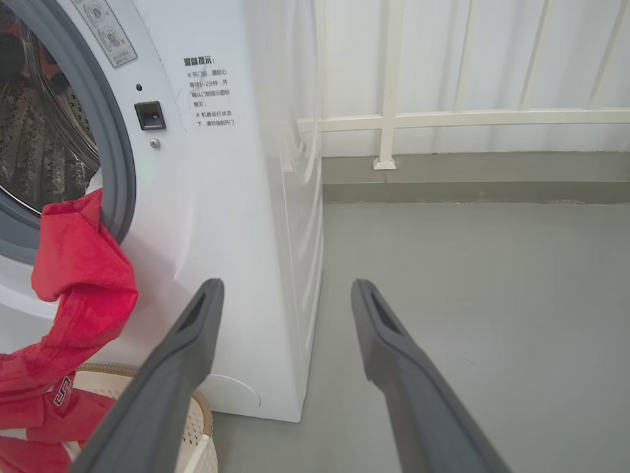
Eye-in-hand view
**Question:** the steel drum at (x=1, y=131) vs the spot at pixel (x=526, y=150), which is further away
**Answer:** From the camera's viewpoint, the farther of the steel drum at (x=1, y=131) and the spot at pixel (x=526, y=150) is the spot at pixel (x=526, y=150).

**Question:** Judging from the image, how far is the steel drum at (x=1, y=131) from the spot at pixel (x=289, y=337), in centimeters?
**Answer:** Measured point to point, the steel drum at (x=1, y=131) and the spot at pixel (x=289, y=337) are 64.1 centimeters apart.

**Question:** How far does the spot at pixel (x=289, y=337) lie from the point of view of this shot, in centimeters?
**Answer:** From where the picture was taken, the spot at pixel (x=289, y=337) is about 37.4 centimeters away.

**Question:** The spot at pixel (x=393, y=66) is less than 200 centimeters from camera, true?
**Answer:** yes

